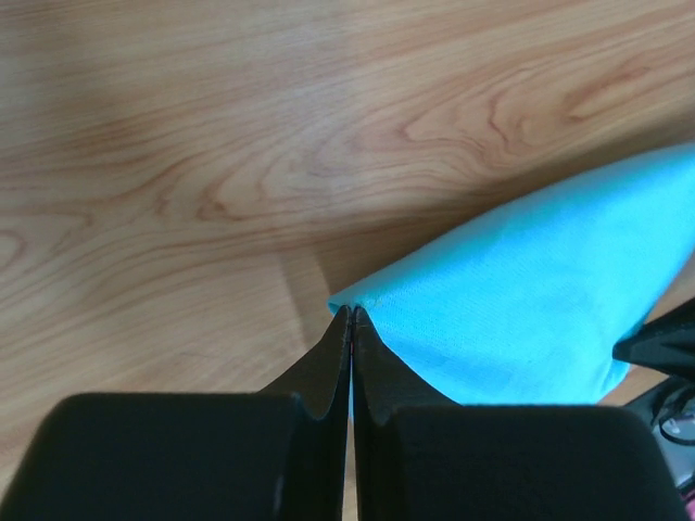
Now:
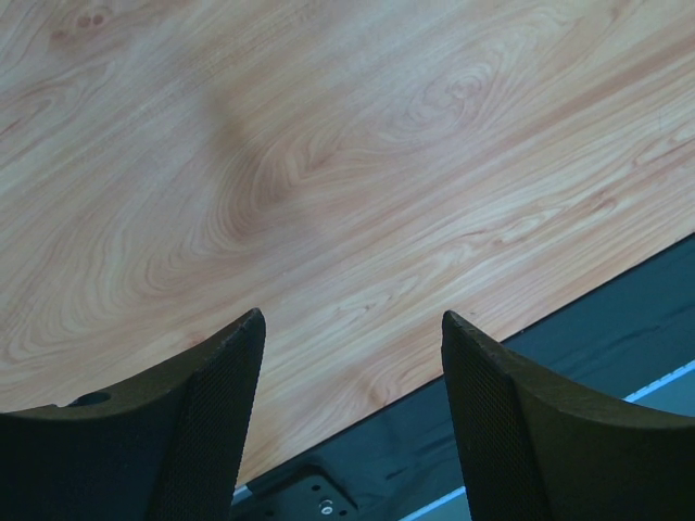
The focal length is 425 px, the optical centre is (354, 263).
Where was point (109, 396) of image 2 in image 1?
on the gripper
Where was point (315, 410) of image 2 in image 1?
out of view
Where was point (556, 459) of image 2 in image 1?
on the gripper
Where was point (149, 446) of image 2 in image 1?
on the gripper
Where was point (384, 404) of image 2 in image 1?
out of view
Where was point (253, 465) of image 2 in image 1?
out of view
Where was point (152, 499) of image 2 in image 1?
on the gripper
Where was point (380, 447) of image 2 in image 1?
out of view
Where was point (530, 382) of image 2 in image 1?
on the gripper
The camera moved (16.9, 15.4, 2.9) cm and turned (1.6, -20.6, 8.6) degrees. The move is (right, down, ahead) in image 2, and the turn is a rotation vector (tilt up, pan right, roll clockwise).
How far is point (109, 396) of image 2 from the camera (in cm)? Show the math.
Match in image 1: it moves with the camera, so can't triangulate
Depth by eye ≈ 7.5 cm
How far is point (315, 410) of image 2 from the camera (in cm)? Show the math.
Match in image 1: out of view, so can't triangulate
Depth by eye ≈ 28.7 cm
